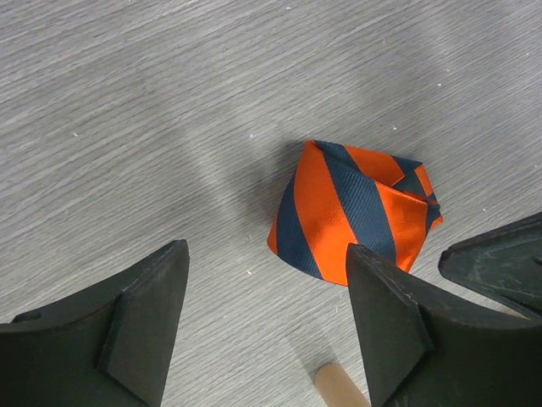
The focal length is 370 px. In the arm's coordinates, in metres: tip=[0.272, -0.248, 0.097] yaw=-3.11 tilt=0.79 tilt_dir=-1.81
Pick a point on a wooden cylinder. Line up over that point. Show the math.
Wooden cylinder: pixel (338, 389)
Spot straight below the gripper: (231, 219)
Error right in the picture: about 0.066 m
Error up in the picture: about -0.112 m
Picture right, in the arm's axes = (cos(yaw), sin(yaw)) = (cos(-3.11), sin(-3.11)) = (-1.000, -0.032)
Picture up, in the arm's axes = (-sin(yaw), cos(yaw)) = (0.032, -1.000)
Move = error right * picture right + error up * picture up = 0.066 * (-1.000, -0.032) + (-0.112) * (0.032, -1.000) = (-0.070, 0.110) m
Target = tip + move = (0.272, -0.248) + (-0.070, 0.110) = (0.202, -0.138) m
Length of the move = sqrt((-0.070)^2 + 0.110^2) = 0.130 m
Lined up to begin with (within 0.02 m)? 0.130 >= 0.02, so no
